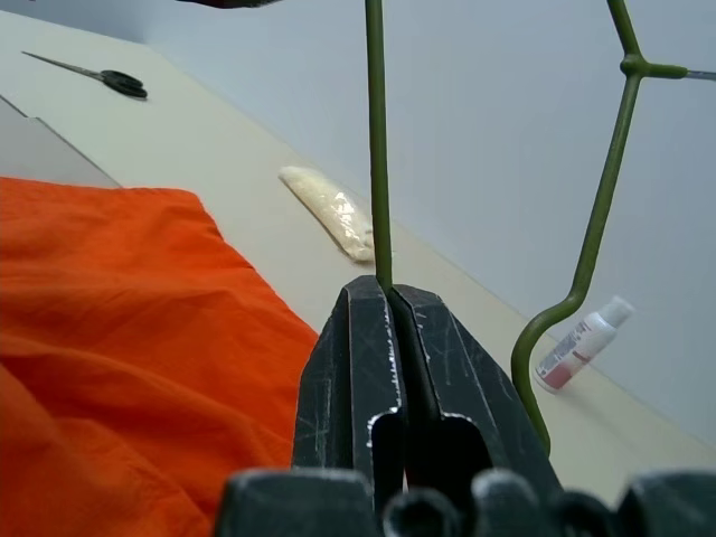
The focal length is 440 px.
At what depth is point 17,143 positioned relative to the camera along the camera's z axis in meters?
0.366

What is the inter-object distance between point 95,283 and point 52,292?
2.7 cm

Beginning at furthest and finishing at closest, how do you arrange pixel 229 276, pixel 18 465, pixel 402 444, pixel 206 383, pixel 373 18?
pixel 229 276 → pixel 206 383 → pixel 18 465 → pixel 373 18 → pixel 402 444

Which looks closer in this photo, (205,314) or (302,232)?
(205,314)

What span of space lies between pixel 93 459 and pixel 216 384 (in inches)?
3.03

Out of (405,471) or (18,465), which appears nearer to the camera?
(405,471)

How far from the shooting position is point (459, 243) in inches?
26.34

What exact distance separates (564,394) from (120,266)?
1.606 ft

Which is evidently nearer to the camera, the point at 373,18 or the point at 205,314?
the point at 373,18

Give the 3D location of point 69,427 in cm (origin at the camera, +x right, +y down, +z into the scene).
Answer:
(-12.2, 7.0, 18.9)

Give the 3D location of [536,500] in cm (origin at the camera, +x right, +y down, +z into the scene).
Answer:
(2.1, 2.6, 4.9)

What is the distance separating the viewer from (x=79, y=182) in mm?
366

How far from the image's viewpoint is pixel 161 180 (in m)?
0.439

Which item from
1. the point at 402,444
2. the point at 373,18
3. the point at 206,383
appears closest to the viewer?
the point at 402,444

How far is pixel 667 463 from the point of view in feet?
1.679

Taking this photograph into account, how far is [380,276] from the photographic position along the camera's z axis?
9.1 cm

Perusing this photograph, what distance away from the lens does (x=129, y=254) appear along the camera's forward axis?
0.314 m

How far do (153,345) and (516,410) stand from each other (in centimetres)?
23.0

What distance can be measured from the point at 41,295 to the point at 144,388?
7.9 centimetres

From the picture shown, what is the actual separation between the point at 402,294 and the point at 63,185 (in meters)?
0.356

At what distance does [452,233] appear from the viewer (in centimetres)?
66.9

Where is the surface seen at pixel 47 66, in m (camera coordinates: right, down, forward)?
(-0.358, -0.235, 0.517)

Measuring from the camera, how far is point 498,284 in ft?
2.173
